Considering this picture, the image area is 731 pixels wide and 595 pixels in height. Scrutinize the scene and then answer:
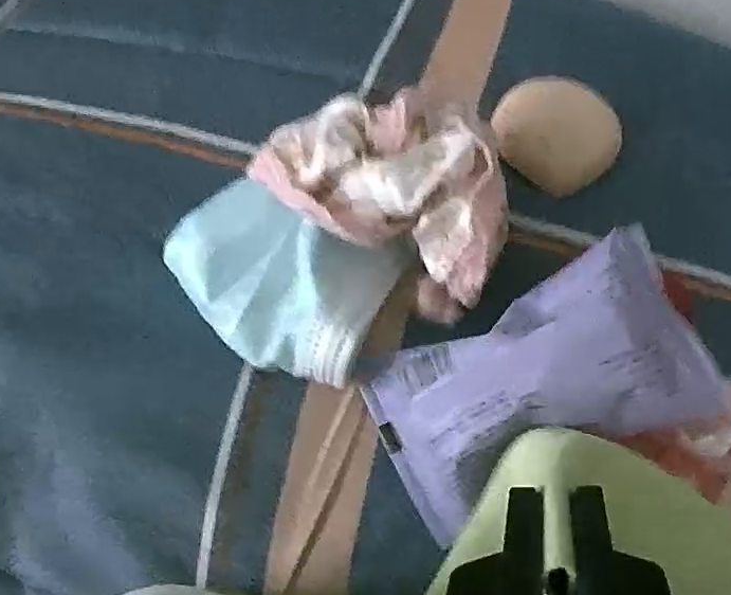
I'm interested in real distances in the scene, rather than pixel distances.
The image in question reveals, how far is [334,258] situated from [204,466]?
0.075 meters

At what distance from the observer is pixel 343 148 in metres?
0.186

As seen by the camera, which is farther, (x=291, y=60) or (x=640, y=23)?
(x=640, y=23)

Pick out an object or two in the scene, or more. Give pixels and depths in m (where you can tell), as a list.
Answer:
- purple packet (549, 376): 0.167 m
- beige sponge (560, 132): 0.234 m
- pink scrunchie (390, 185): 0.180 m
- light green cloth (655, 545)
- pale blue mask (274, 281): 0.197 m
- blue plaid bed (20, 206): 0.226 m

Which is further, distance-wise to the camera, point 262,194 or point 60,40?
point 60,40

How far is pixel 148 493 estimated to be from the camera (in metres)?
0.190

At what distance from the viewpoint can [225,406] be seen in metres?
0.201

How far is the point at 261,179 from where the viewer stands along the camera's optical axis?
191 millimetres

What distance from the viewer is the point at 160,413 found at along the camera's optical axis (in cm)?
19.9

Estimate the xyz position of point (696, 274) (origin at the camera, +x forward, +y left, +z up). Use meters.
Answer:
(0.226, -0.126, 0.010)

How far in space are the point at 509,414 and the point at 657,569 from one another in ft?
0.276

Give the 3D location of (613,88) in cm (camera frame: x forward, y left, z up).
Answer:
(26.5, -10.6, 9.6)

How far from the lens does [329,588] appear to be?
0.596 feet

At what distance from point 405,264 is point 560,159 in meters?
0.076

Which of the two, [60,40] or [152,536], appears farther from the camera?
[60,40]

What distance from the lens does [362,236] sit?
18.7cm

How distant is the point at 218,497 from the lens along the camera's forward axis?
0.191m

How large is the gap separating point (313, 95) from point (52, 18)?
149 millimetres
